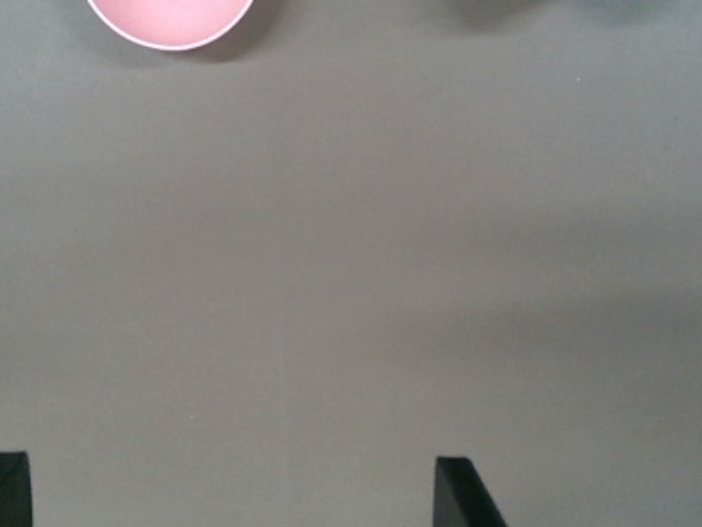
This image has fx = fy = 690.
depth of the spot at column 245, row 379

Approximately 59.6 cm.

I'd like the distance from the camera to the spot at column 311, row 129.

It's 54.7 cm away.

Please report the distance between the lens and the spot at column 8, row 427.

59.7 cm or so.

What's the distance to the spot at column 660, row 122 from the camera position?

It's 56.0 cm away.

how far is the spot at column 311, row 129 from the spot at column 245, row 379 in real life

Somewhere around 22.0 cm.

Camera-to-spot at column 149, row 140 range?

Around 54.2 cm.

